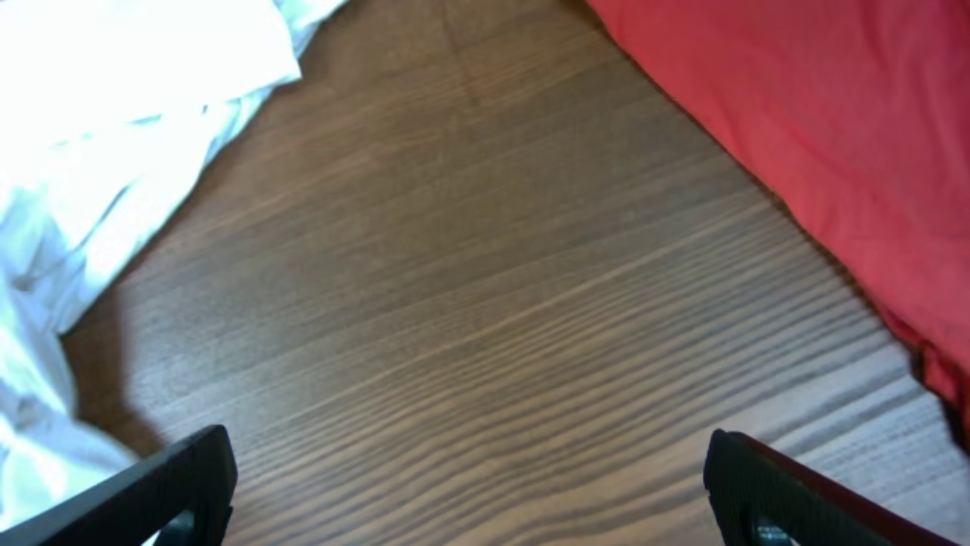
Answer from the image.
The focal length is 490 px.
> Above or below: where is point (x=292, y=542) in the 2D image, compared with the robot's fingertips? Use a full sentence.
In the 2D image, point (x=292, y=542) is below the robot's fingertips.
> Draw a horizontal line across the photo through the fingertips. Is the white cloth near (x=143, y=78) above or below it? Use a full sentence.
In the photo, the white cloth near (x=143, y=78) is above the fingertips.
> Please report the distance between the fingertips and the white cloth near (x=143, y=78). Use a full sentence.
Distance from the claw tips to the white cloth is estimated at 347 millimetres.
